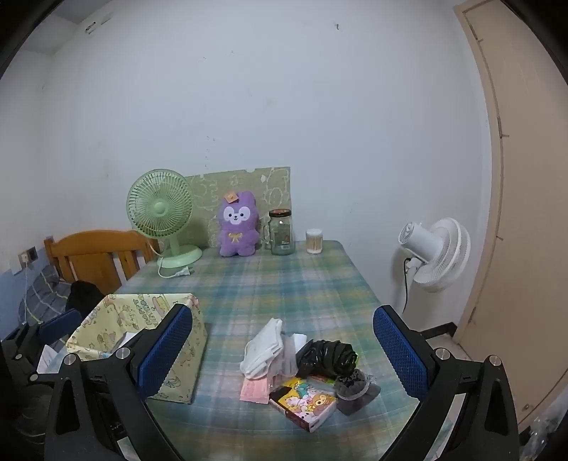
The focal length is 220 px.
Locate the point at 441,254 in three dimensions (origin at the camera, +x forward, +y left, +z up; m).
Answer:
(0.620, -0.557, -0.035)

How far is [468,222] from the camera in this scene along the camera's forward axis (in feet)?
2.622

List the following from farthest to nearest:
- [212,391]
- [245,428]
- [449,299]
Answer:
[449,299] → [212,391] → [245,428]

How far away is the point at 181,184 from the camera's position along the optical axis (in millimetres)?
579

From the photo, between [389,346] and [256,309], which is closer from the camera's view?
[389,346]

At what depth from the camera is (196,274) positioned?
1.920 ft

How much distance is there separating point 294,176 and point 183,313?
708 mm

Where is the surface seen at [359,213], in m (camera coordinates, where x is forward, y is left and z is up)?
(0.787, -0.294, 0.119)

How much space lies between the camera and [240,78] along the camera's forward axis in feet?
2.021

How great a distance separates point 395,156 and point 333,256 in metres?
0.465

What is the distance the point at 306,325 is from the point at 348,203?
526 millimetres

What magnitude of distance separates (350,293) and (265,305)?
211 mm

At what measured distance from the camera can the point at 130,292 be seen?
45.5cm

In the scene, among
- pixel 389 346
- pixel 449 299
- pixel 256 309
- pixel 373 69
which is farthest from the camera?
pixel 449 299

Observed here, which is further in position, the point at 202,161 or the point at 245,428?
the point at 202,161

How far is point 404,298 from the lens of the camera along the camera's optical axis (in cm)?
91.6

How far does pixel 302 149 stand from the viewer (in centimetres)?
71.2

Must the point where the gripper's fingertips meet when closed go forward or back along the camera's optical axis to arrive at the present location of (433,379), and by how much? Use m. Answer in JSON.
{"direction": "back", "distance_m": 0.077}

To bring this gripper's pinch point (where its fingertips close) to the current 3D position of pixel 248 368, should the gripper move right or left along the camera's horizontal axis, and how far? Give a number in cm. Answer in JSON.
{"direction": "left", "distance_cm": 4.4}

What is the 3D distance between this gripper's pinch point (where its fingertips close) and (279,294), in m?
0.385

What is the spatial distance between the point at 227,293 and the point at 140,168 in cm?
63.7

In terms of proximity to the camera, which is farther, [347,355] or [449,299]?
[449,299]

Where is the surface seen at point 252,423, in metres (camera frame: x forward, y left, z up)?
(0.200, 0.036, -0.219)

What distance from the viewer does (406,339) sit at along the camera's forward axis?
7.4cm

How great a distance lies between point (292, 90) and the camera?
0.639 meters

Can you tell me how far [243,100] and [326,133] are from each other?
0.319 meters

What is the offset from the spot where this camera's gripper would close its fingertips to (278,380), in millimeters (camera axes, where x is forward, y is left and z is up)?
(125, 6, -146)
